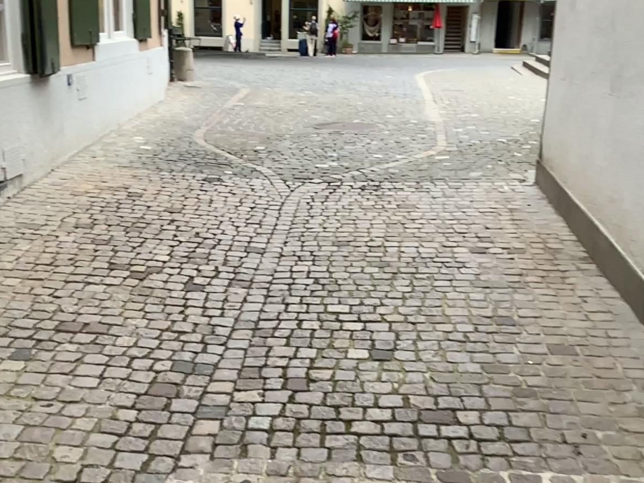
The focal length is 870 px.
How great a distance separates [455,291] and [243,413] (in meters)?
1.53

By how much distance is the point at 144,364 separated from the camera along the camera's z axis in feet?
10.7

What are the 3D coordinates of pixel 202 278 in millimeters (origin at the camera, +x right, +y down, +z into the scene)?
(-586, 182, 4220)

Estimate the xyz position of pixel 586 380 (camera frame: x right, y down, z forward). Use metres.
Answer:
(0.96, 0.51, 3.18)

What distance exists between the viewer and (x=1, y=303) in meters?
3.76

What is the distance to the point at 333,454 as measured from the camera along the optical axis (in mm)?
2659

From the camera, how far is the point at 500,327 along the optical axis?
12.0 feet

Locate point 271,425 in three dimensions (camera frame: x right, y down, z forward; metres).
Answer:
(-0.17, 0.61, 2.83)

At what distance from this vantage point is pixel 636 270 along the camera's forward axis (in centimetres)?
382

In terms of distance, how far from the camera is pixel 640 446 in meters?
2.73

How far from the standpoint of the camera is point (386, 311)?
3850 millimetres

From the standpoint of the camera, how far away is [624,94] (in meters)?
4.20

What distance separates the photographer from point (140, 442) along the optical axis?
8.88ft
